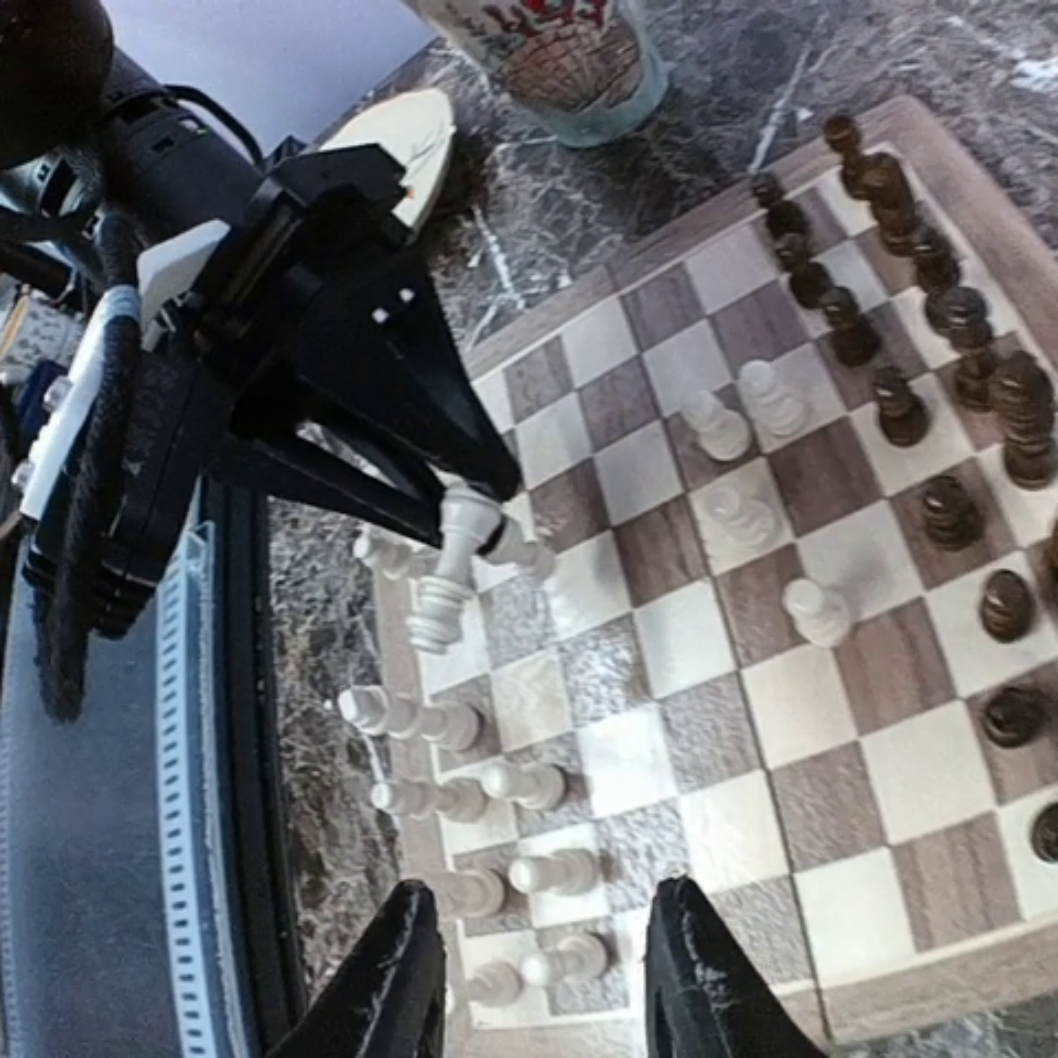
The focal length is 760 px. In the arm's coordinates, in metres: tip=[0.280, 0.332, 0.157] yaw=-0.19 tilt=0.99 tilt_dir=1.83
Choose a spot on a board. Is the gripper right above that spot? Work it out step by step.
Board: pixel (829, 787)
Spot straight below the gripper: (787, 865)
Error right in the image ≈ 0.013 m
Error up in the image ≈ 0.021 m
Image right, in the arm's axes = (cos(yaw), sin(yaw)) = (cos(-0.19), sin(-0.19)) = (0.982, -0.189)
Image up, in the arm's axes = (-sin(yaw), cos(yaw)) = (0.189, 0.982)
Move = error right × image right + error up × image up = 0.013 × (0.982, -0.189) + 0.021 × (0.189, 0.982) = (0.017, 0.018) m
Goal = tip + move = (0.280, 0.332) + (0.017, 0.018) = (0.297, 0.350) m
Length of the move = √(0.017² + 0.018²) = 0.025 m
Lined up (within 0.02 m)? 0.025 ≥ 0.02, so no
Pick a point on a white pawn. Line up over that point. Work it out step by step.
White pawn: pixel (721, 430)
Spot straight below the gripper: (787, 865)
Error right in the image ≈ -0.004 m
Error up in the image ≈ 0.128 m
Image right, in the arm's axes = (cos(yaw), sin(yaw)) = (cos(-0.19), sin(-0.19)) = (0.982, -0.189)
Image up, in the arm's axes = (-sin(yaw), cos(yaw)) = (0.189, 0.982)
Move = error right × image right + error up × image up = -0.004 × (0.982, -0.189) + 0.128 × (0.189, 0.982) = (0.020, 0.126) m
Goal = tip + move = (0.280, 0.332) + (0.020, 0.126) = (0.300, 0.458) m
Length of the move = √(0.020² + 0.126²) = 0.128 m
Already lined up (within 0.02 m)? 0.128 ≥ 0.02, so no
